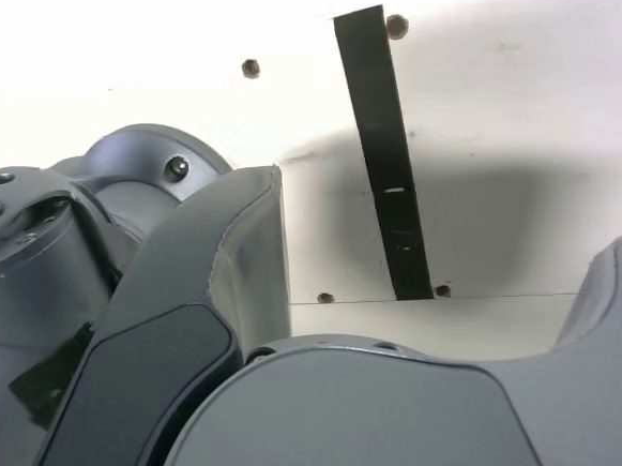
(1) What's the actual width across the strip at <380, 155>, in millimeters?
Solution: 20 millimetres
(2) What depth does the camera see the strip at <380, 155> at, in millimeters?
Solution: 193 millimetres
